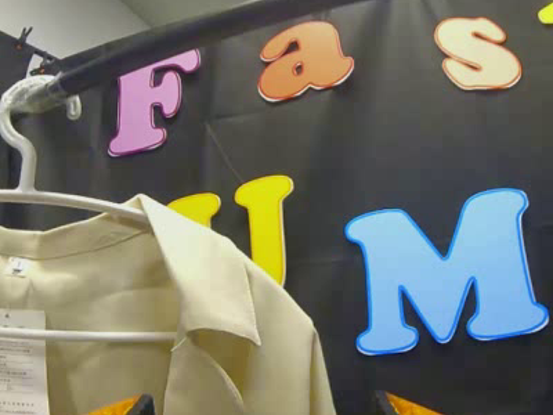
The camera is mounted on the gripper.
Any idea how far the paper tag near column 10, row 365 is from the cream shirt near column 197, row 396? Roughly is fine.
5 inches
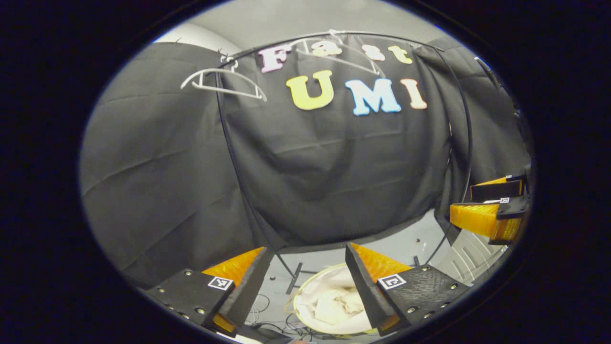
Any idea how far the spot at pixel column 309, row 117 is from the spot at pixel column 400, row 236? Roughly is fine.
49 inches
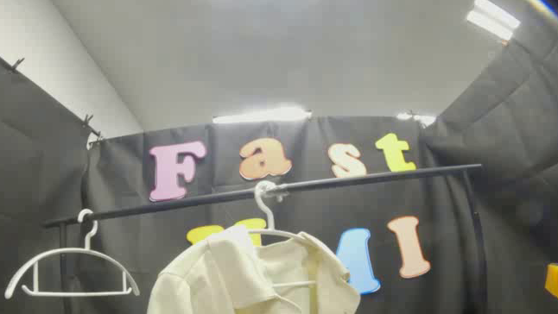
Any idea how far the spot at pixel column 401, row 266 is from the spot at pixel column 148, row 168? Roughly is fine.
39 inches
